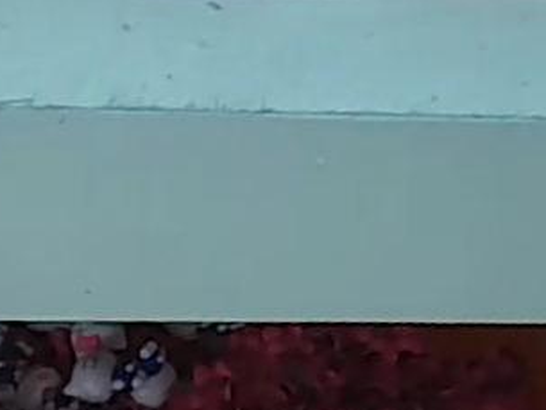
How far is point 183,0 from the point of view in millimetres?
259

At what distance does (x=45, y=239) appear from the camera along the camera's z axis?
235 mm

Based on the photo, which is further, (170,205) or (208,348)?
(208,348)

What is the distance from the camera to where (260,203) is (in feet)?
0.76

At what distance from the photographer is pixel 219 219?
0.23 m

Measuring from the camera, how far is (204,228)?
236 mm

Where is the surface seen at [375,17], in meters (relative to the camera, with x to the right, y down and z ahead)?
(0.025, -0.047, 0.257)

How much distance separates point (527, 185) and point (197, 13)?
0.09 meters

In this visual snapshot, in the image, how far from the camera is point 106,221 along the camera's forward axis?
0.764 ft

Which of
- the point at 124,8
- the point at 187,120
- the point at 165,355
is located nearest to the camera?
the point at 187,120

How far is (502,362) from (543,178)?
30.9cm

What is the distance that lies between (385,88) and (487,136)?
0.97 inches

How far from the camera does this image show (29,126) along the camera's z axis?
216 millimetres

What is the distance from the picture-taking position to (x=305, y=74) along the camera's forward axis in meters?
0.23

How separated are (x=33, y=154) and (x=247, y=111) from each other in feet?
0.15

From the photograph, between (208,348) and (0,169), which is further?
(208,348)

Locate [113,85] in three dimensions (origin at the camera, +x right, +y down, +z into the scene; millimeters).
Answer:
(-34, -26, 224)

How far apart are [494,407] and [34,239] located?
0.32 meters

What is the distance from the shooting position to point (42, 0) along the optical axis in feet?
0.83

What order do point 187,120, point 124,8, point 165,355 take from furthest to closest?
1. point 165,355
2. point 124,8
3. point 187,120

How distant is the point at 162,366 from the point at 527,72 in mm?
295

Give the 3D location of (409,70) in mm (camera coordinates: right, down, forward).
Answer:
(31, -31, 236)

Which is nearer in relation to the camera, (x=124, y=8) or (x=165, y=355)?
(x=124, y=8)
